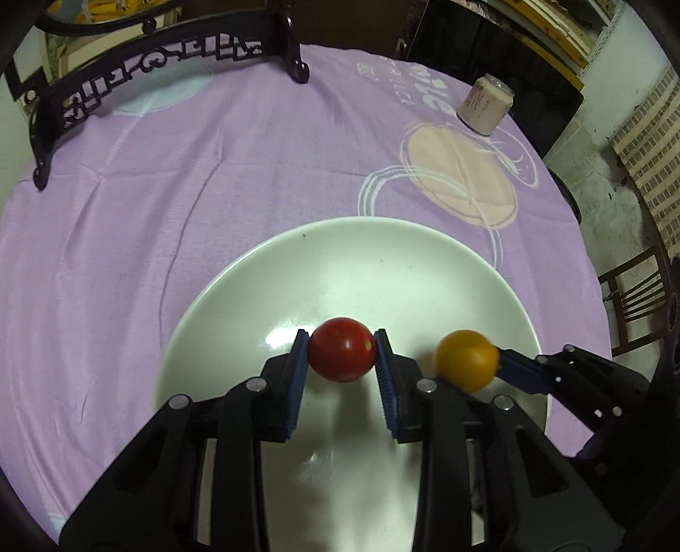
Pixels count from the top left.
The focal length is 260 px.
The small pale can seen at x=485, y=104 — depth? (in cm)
27.8 cm
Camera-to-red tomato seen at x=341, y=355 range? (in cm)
10.7 cm
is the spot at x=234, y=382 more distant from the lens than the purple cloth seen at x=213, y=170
no
